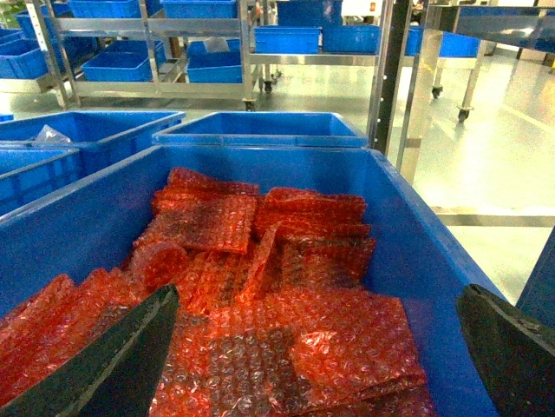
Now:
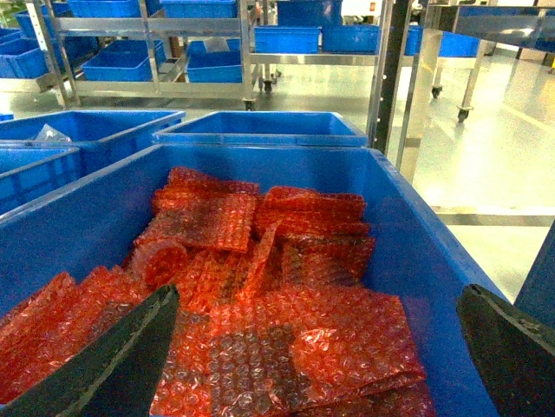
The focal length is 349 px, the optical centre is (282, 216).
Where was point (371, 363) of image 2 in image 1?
[372, 366]
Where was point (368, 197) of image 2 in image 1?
[369, 198]
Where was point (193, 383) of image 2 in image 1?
[193, 387]
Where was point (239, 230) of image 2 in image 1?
[239, 231]
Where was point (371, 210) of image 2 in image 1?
[371, 211]
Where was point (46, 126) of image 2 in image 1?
[46, 127]
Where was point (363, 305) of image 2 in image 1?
[364, 307]
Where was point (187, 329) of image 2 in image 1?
[187, 332]
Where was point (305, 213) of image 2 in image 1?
[305, 214]
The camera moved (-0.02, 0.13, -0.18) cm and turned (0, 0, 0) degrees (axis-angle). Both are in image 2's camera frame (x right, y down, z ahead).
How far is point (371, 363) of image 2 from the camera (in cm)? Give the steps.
Match in image 1: (372, 366)
Lens distortion: small
Without the rotation = (372, 366) rotated by (0, 0, 0) degrees = (372, 366)
Disparity in y = 366 − 363 = 3 px, too small to triangulate
Depth ≈ 23.7 cm
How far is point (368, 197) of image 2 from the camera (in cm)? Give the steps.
Match in image 1: (369, 198)
Lens distortion: small
Without the rotation = (369, 198) rotated by (0, 0, 0) degrees = (369, 198)
Disparity in x = 369 − 368 = 1 px, too small to triangulate
Depth ≈ 48.9 cm
